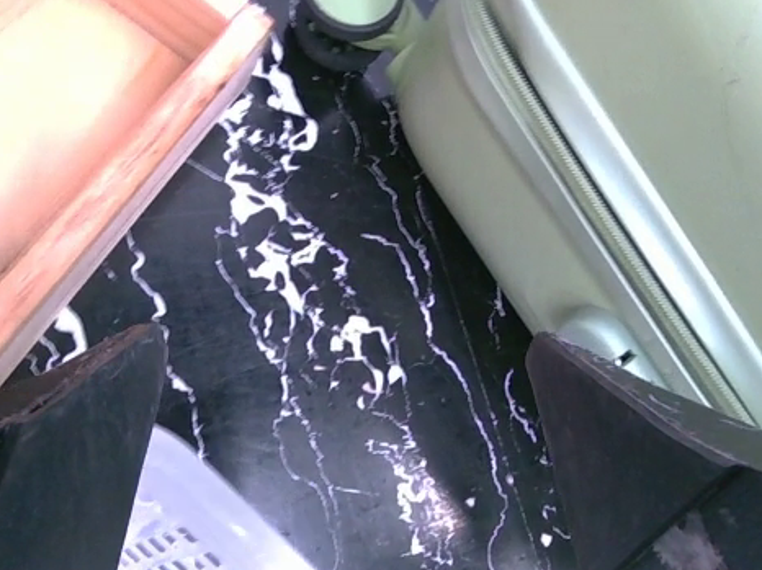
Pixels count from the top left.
> Suppose the luggage at column 684, row 77 and a cup placed at the exact middle of the image trade positions. Which way does the luggage at column 684, row 77 travel, right or left?
Left.
> In which direction, left or right, would the luggage at column 684, row 77 travel across the frame if it were brought toward the middle?
Left.
